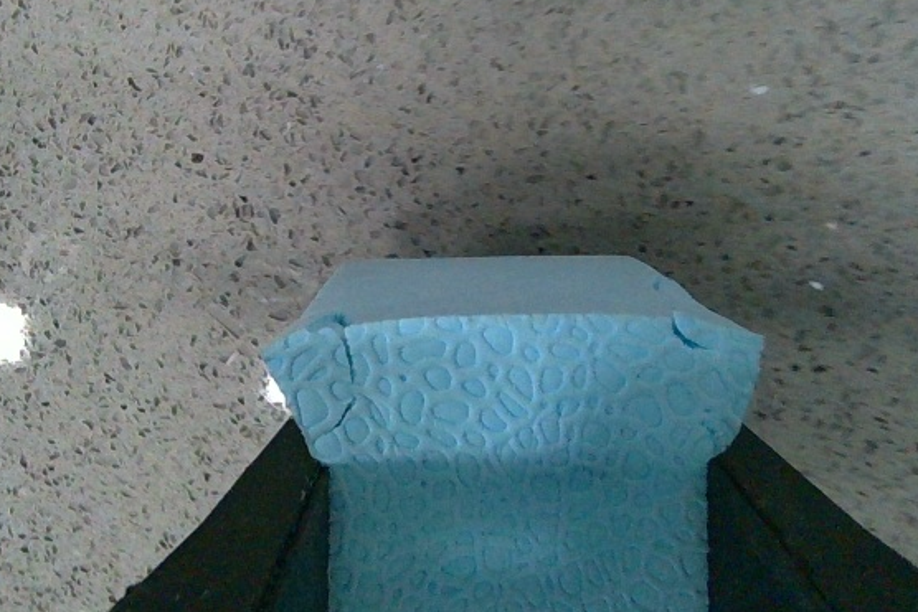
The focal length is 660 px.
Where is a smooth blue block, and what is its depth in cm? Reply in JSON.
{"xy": [519, 419], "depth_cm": 7.7}
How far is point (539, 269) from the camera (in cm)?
10.0
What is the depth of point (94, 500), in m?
0.166
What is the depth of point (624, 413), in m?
0.077
